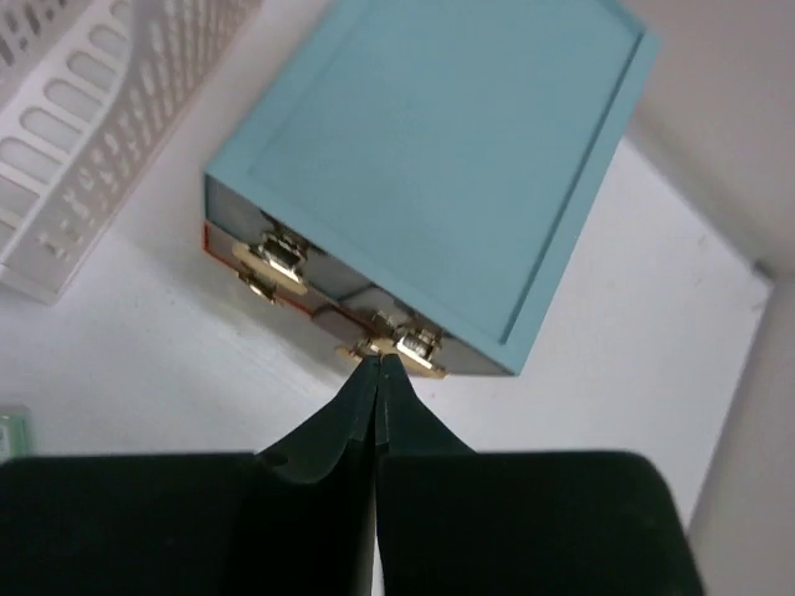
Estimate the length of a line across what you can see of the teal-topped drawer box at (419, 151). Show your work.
Actual size ≈ 16.3 cm
Edges: (269, 87), (583, 222)
Size in pixels = √((583 − 269)² + (222 − 87)²) = 342 px
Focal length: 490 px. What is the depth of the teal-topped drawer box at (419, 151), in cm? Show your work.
Depth = focal length × actual size / size in pixels = 490 × 16.3 / 342 = 23.4 cm
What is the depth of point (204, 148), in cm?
33.1
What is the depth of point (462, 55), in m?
0.24
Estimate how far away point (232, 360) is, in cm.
32.0
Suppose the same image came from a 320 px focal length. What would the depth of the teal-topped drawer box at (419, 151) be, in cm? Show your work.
Depth = focal length × actual size / size in pixels = 320 × 16.3 / 342 = 15.3 cm
